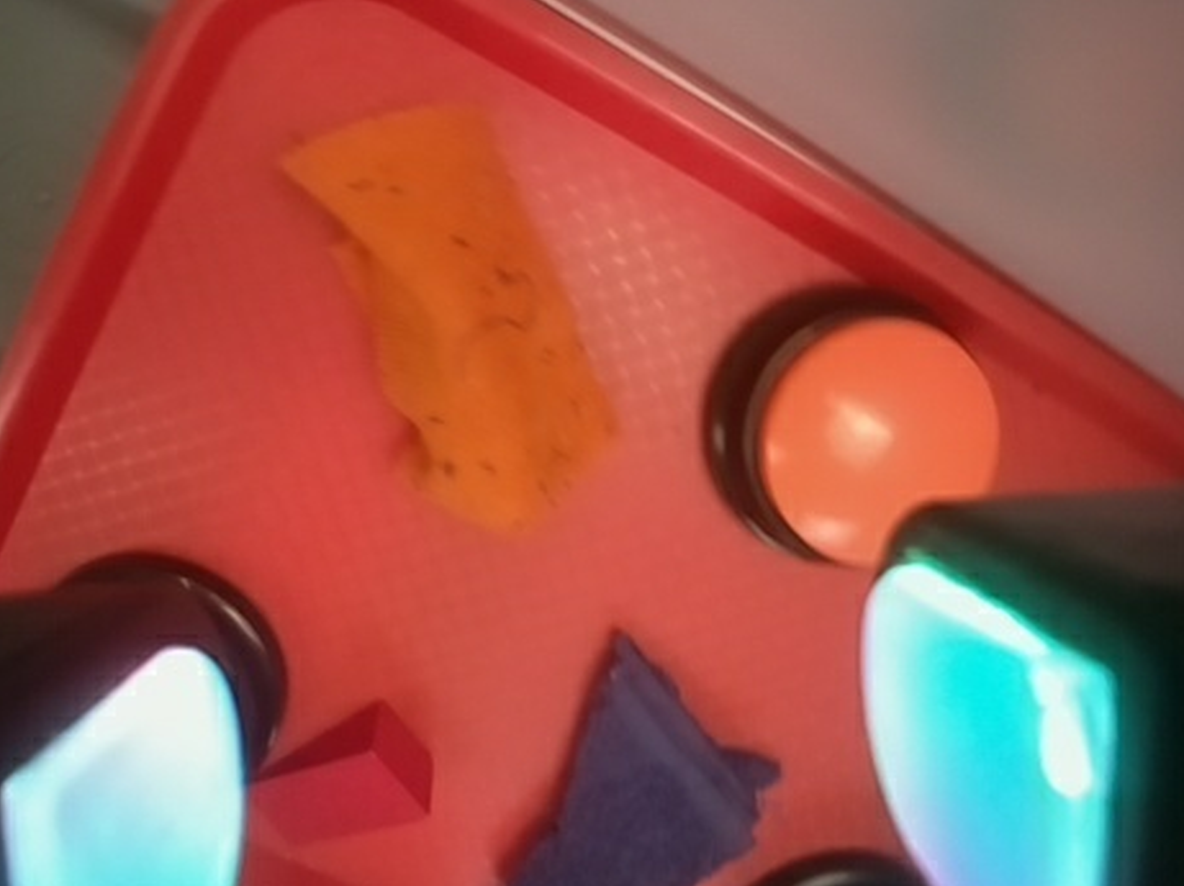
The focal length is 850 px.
<question>How much jaw opening does the rag require in mm?</question>
<answer>53 mm</answer>
<question>Farther one, the orange button or the rag?</question>
<answer>the orange button</answer>
<question>Give me the longest visible dimension of the rag. [mm]</question>
<answer>107 mm</answer>
<question>How far is the rag at (455, 314) from the orange button at (874, 437) in mm?</question>
<answer>127 mm</answer>
